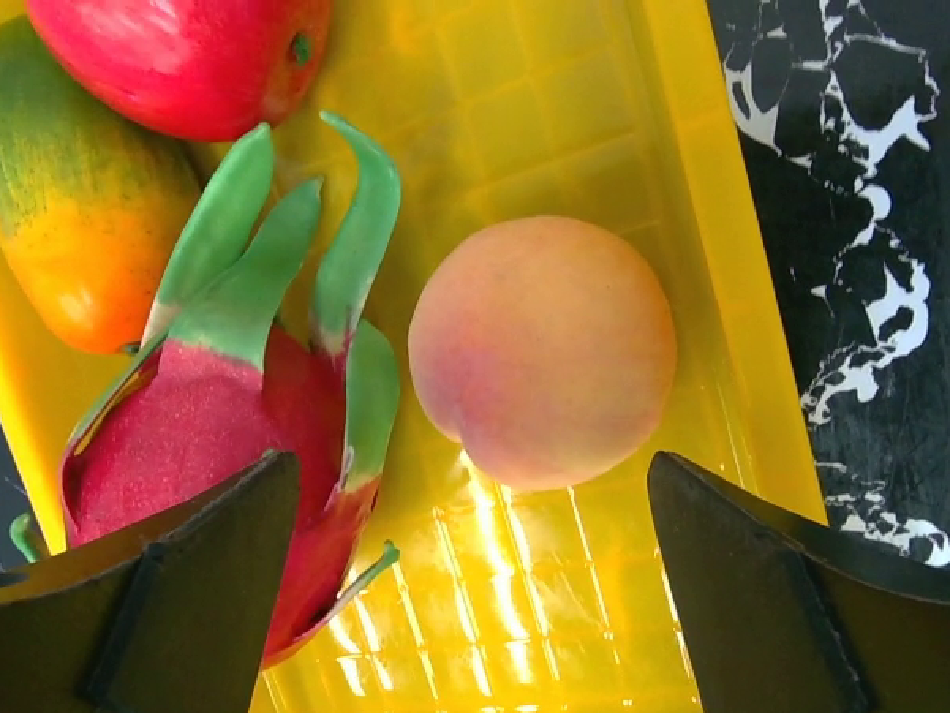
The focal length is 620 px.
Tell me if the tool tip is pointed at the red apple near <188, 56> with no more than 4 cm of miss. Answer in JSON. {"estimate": false}
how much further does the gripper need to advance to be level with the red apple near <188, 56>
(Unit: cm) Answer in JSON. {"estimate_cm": 9.2}
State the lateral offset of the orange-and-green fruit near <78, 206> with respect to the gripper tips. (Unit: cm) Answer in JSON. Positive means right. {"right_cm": -12.2}
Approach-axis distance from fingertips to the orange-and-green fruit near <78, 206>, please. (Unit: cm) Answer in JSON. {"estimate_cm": 8.4}
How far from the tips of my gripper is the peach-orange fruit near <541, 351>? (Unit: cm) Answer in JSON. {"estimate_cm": 3.2}
